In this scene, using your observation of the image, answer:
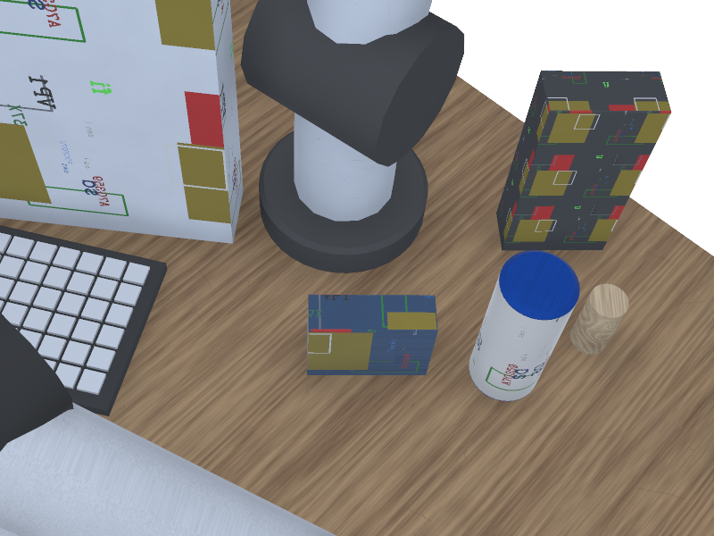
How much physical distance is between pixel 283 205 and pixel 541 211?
0.20 meters

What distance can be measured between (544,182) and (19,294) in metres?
0.41

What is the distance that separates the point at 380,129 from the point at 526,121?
148 millimetres

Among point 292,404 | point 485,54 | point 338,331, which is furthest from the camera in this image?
point 485,54

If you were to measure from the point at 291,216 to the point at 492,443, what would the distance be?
0.766ft

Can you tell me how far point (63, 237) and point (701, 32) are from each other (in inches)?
56.26

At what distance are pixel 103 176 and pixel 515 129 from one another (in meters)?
0.37

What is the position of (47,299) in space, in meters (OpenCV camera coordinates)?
(-0.234, 0.024, 0.728)

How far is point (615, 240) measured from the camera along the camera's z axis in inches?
31.85

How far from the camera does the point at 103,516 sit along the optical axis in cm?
36.6

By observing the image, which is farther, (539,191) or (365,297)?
(539,191)

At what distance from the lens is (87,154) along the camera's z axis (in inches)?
27.65

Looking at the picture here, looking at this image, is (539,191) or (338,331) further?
(539,191)

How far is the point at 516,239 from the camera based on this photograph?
783mm

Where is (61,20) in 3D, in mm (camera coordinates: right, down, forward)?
(-182, -152, 591)

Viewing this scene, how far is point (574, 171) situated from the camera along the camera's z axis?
708 mm

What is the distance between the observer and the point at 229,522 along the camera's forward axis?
396 millimetres

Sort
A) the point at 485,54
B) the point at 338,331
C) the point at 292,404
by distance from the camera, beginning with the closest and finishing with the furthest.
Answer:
the point at 338,331 < the point at 292,404 < the point at 485,54

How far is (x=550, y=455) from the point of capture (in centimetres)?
70.3

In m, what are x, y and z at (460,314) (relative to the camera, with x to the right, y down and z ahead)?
(0.082, 0.036, 0.762)

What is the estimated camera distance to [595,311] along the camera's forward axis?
0.70 metres

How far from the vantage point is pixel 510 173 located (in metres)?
0.76
